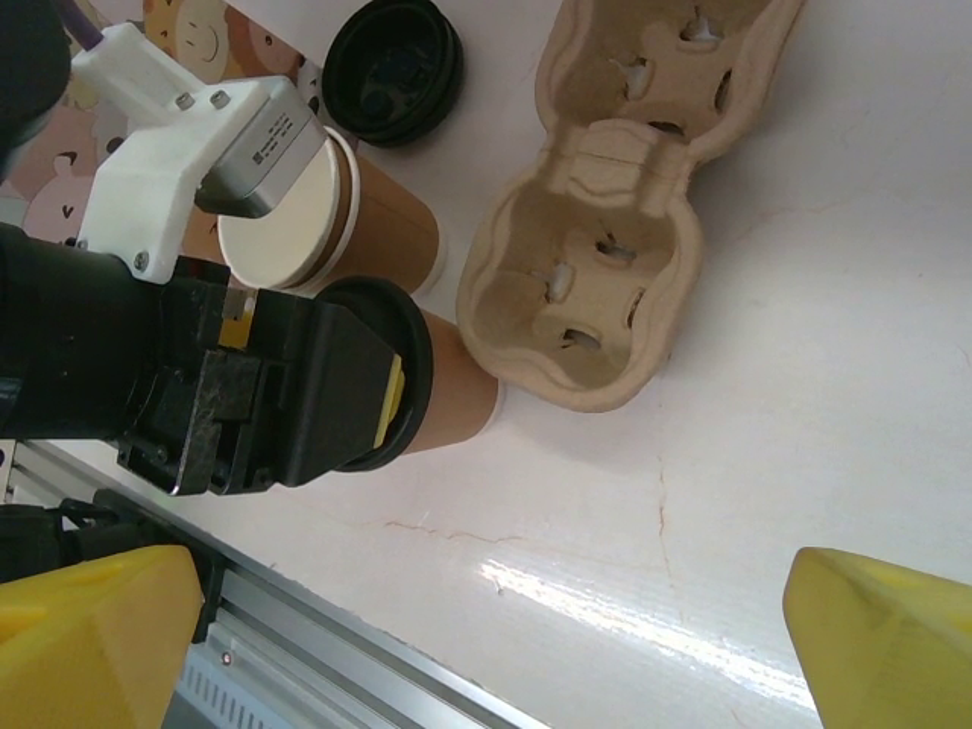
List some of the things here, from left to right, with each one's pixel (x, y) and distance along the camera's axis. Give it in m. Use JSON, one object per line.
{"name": "brown paper cup", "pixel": [343, 217], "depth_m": 0.278}
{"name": "black plastic lid", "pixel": [395, 70], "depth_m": 0.374}
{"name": "brown paper cup", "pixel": [465, 398], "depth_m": 0.295}
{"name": "cardboard cup carrier", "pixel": [576, 286], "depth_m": 0.304}

